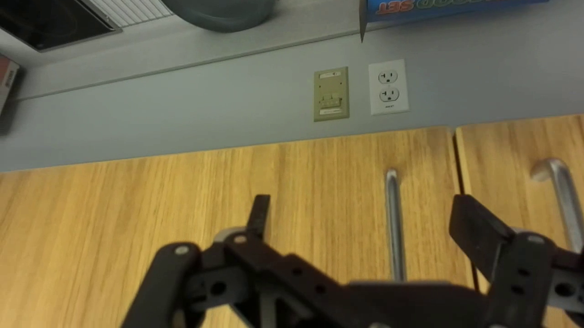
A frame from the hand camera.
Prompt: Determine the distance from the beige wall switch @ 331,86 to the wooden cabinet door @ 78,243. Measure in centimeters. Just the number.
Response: 52.6

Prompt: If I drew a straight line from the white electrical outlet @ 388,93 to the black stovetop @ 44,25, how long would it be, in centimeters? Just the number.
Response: 88.2

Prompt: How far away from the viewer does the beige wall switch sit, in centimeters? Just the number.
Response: 67.7

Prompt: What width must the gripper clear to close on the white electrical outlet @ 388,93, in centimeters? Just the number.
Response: 6.7

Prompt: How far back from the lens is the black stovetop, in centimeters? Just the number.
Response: 86.2

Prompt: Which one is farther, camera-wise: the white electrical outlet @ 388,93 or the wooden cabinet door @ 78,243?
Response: white electrical outlet

